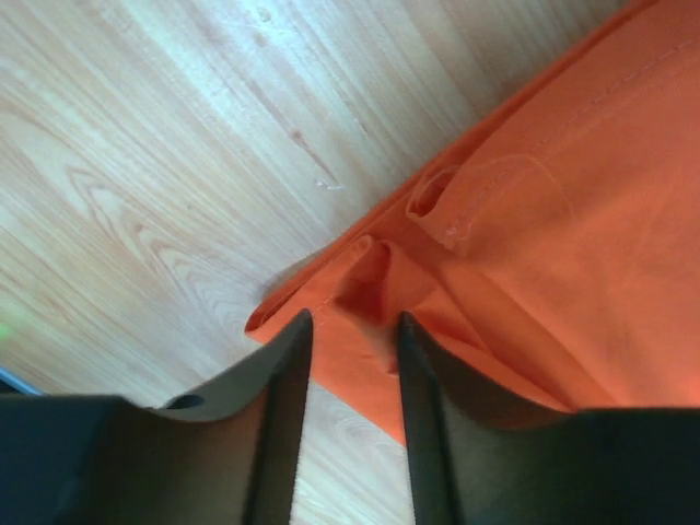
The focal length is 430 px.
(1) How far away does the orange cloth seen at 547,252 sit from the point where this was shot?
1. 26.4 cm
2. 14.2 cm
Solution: 2. 14.2 cm
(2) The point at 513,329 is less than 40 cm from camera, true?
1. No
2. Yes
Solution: 2. Yes
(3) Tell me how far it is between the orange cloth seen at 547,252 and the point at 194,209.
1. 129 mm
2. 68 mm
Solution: 1. 129 mm
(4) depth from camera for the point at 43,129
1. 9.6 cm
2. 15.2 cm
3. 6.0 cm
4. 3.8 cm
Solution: 2. 15.2 cm
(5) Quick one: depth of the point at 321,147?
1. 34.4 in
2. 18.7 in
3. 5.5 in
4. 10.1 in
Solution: 3. 5.5 in
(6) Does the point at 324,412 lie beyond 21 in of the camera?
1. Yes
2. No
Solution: 2. No
